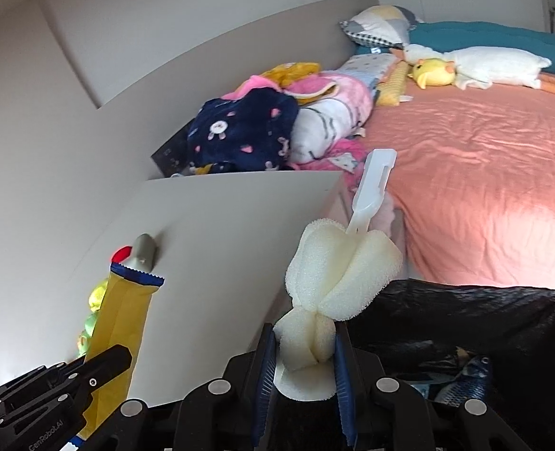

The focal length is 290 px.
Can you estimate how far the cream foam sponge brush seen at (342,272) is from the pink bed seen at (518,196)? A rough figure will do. Measured point to point, the pink bed seen at (518,196) and the cream foam sponge brush seen at (342,272) are 71 centimetres apart.
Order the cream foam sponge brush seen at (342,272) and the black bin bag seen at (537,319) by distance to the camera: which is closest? Weighing the cream foam sponge brush seen at (342,272) against the black bin bag seen at (537,319) for camera distance, the nearer is the cream foam sponge brush.
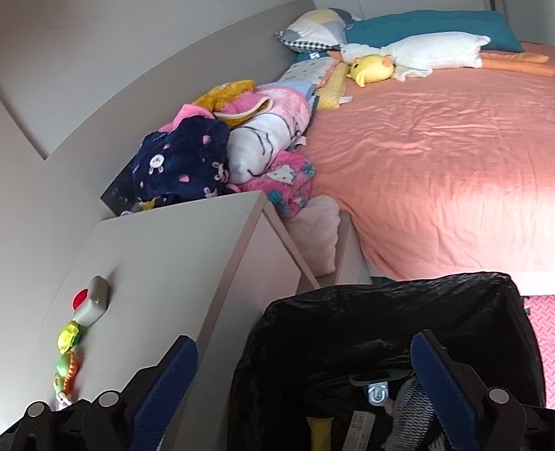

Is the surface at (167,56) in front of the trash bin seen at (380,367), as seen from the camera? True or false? False
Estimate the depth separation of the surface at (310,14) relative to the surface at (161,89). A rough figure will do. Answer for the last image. The depth gap between the surface at (161,89) and the farther surface at (310,14) is 70 centimetres.
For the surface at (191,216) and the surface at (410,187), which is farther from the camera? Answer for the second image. Ranking the surface at (191,216) and the surface at (410,187) by depth, the farther comes out as the surface at (410,187).
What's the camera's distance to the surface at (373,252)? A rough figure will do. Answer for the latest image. The distance from the camera to the surface at (373,252) is 81 centimetres.
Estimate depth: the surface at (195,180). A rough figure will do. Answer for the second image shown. The camera sees the surface at (195,180) at a depth of 59 centimetres.
